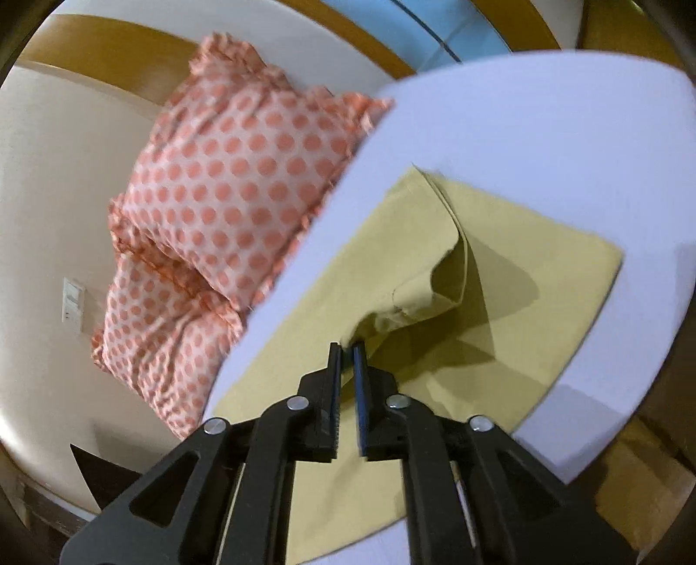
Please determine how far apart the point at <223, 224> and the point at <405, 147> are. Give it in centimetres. 27.3
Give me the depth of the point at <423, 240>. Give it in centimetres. 17.5
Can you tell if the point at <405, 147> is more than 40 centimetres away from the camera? Nope
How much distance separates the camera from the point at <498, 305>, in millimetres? 118
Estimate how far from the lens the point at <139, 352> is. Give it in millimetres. 496
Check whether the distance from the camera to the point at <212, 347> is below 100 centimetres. Yep
